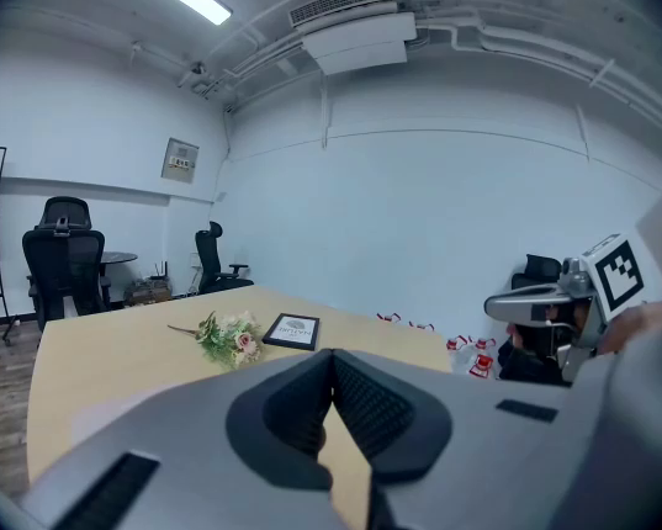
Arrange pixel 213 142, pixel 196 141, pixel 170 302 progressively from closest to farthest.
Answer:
pixel 170 302, pixel 196 141, pixel 213 142

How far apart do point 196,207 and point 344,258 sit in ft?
7.482

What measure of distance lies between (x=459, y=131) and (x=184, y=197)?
3244 mm

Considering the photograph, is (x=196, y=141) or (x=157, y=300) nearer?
(x=157, y=300)

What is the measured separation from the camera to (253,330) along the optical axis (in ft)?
1.434

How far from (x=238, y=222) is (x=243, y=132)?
4.591ft

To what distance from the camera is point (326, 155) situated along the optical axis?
67.33 inches

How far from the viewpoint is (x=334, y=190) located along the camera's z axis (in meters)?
1.695

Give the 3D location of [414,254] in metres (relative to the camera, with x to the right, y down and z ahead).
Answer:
(0.676, -0.082, 1.421)

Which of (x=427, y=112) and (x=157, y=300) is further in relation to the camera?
(x=157, y=300)

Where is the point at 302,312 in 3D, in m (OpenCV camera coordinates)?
(-0.118, 0.199, 0.758)

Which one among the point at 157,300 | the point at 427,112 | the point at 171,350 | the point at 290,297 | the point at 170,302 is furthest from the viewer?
the point at 157,300

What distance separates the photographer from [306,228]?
73.11 inches

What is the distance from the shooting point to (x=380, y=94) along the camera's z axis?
1.414 metres

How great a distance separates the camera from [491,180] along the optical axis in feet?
3.626

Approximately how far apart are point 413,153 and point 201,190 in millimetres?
2732

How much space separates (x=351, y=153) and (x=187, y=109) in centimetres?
239.3

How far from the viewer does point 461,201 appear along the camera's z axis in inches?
48.40

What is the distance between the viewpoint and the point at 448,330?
4.373 ft

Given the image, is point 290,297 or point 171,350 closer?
point 171,350

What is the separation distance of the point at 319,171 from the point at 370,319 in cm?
156.3

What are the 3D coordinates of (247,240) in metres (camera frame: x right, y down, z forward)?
(-1.087, -0.308, 2.265)

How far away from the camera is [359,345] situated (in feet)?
1.798
